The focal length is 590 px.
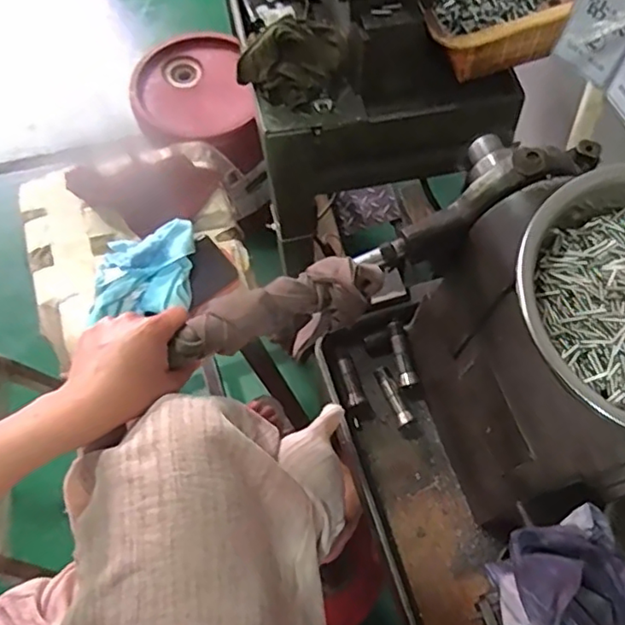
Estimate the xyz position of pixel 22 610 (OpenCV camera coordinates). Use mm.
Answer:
(-210, 219, 432)

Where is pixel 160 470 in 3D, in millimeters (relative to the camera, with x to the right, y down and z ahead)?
(-99, 106, 392)

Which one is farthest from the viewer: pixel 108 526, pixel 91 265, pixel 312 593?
pixel 91 265

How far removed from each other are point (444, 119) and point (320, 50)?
0.187m

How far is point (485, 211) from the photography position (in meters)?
0.451

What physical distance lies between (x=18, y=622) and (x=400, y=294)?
0.472 metres

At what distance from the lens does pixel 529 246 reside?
0.351 meters

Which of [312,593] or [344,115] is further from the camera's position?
[344,115]

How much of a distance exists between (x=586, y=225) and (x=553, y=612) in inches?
9.77

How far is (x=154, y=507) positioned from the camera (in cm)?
38.3

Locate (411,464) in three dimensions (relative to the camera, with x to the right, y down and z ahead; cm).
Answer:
(11.0, 16.8, 62.3)

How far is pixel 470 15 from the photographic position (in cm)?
88.7

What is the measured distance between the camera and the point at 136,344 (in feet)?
1.404

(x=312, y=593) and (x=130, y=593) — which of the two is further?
(x=312, y=593)

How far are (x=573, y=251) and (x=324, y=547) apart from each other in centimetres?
32.3

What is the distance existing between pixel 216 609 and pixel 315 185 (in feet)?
2.184

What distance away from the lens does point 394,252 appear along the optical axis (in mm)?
476

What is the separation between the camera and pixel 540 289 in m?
0.357

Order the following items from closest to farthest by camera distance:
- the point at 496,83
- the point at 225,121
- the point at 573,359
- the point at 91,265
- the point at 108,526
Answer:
the point at 573,359 < the point at 108,526 < the point at 91,265 < the point at 496,83 < the point at 225,121

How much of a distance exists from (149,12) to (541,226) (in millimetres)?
1981

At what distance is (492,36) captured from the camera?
2.441 feet

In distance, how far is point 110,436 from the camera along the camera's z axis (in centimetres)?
43.5

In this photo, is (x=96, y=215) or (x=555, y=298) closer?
(x=555, y=298)
